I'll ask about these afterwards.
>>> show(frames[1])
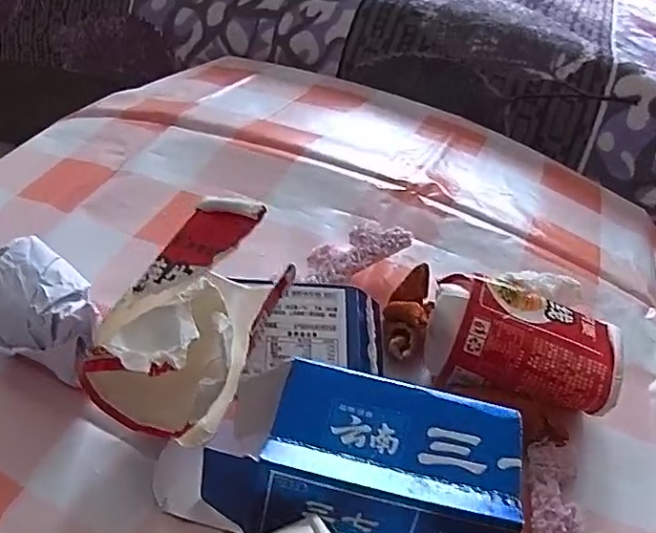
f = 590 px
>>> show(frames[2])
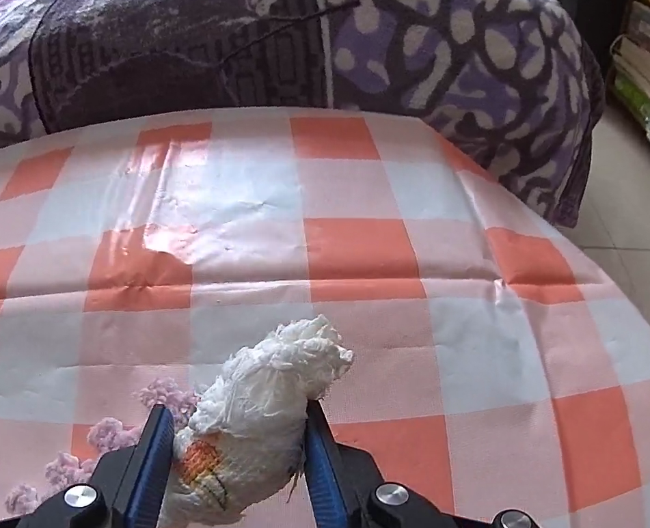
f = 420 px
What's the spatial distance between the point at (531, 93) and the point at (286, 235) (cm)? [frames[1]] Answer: Around 31.2 cm, point to point.
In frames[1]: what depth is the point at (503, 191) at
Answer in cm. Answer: Somewhere near 43.4 cm.
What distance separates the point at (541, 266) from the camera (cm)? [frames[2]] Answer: 23.2 cm, roughly.
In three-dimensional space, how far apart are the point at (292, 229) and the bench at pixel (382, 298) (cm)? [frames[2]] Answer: approx 6.1 cm
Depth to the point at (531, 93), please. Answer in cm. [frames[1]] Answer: Somewhere near 53.1 cm.
